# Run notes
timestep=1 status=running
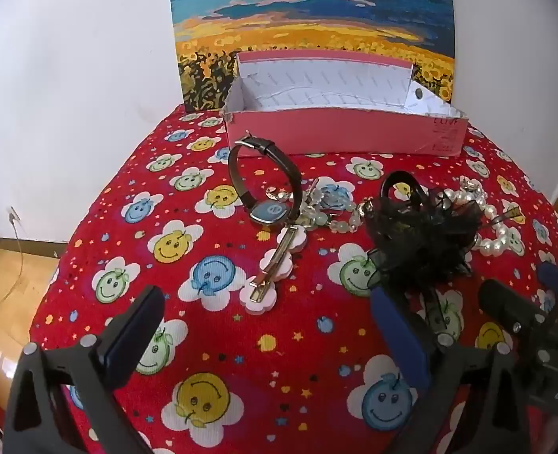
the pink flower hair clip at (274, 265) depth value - 133 mm.
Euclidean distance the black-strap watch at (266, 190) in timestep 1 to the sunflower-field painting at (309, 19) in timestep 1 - 299 mm.
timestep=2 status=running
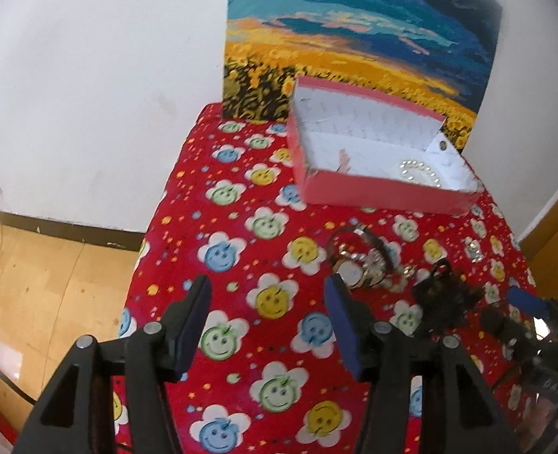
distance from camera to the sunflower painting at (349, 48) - 280 mm.
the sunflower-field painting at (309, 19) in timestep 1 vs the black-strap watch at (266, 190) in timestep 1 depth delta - 75 mm.
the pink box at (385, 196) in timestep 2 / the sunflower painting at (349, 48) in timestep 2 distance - 235 mm.
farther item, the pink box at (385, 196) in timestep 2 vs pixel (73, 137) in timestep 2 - Pixel (73, 137) in timestep 2.
